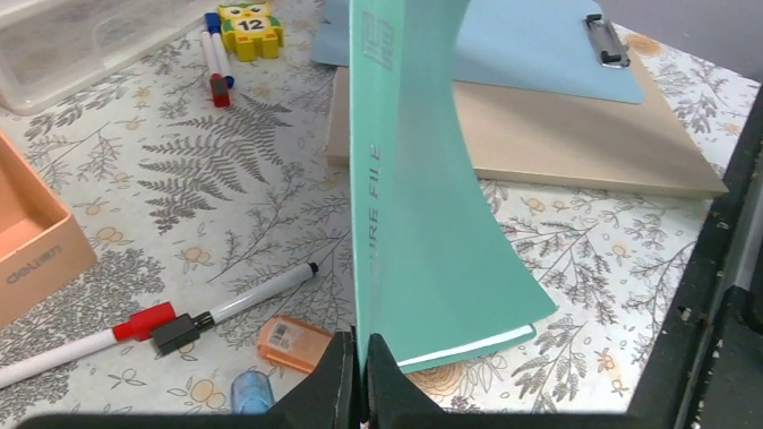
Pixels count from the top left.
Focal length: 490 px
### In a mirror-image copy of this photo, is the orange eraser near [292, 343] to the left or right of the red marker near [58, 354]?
left

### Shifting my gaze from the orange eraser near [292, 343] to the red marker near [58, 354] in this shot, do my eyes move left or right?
left

